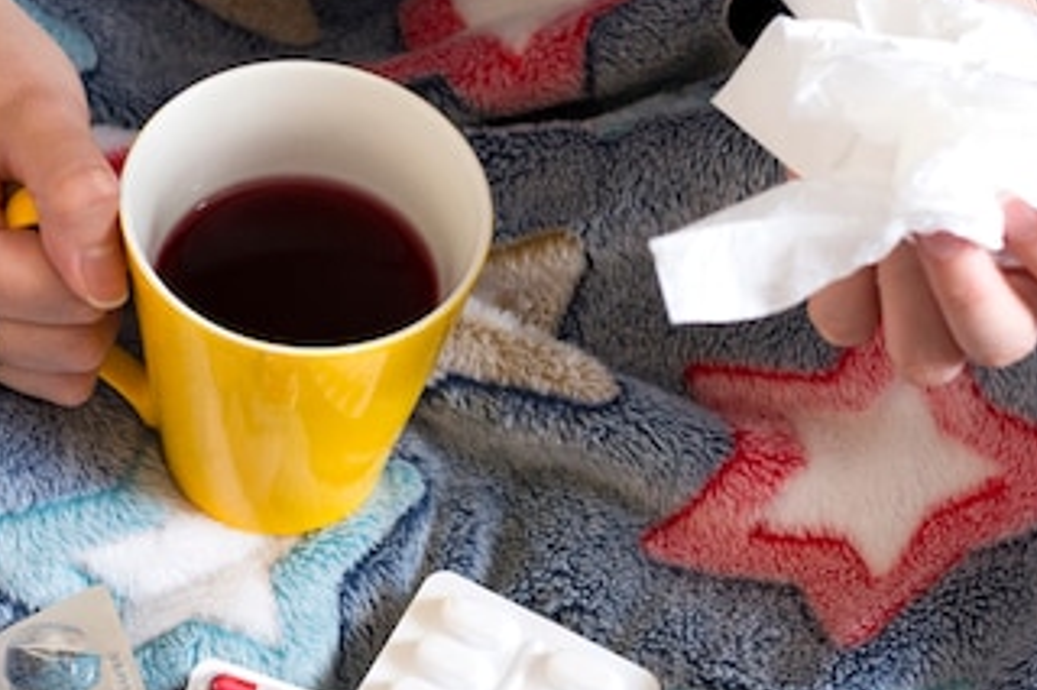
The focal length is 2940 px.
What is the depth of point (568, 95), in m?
0.769
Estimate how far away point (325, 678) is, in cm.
71.5
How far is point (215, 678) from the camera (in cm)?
70.0
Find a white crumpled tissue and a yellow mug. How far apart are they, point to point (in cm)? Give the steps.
White crumpled tissue: at (925, 127), depth ~ 59.1 cm
Yellow mug: at (290, 390), depth ~ 64.9 cm
Offset in the image plane ~ 13.8 cm
Depth offset = 64.9 - 59.1 = 5.8 cm
Straight-line distance = sqrt(offset in the image plane**2 + depth offset**2) = sqrt(13.8**2 + 5.8**2) = 15.0 cm
